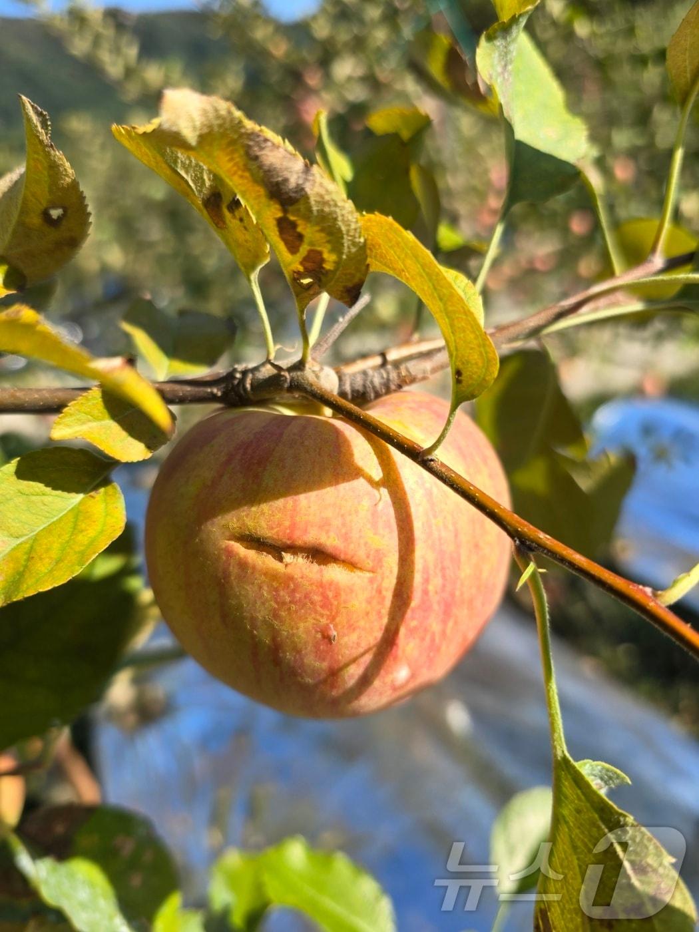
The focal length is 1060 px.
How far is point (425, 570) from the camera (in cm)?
25.6
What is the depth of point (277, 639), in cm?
25.1
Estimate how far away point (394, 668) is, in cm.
26.5
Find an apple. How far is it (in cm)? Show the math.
Position in the image: (324, 554)
Endpoints: (146, 545), (506, 562)
Apparent size = √((506 − 146)² + (562 − 545)²) = 360 px
Real size ≈ 8.7 cm
Depth = focal length × real size ÷ apparent size = 1060 × 8.7 ÷ 360 = 25.6 cm
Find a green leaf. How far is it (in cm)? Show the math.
Position in the image: (271, 193)
Endpoints: (170, 90), (363, 284)
Apparent size = √((363 − 170)² + (284 − 90)²) = 274 px
Real size ≈ 5.4 cm
Depth = focal length × real size ÷ apparent size = 1060 × 5.4 ÷ 274 = 20.9 cm
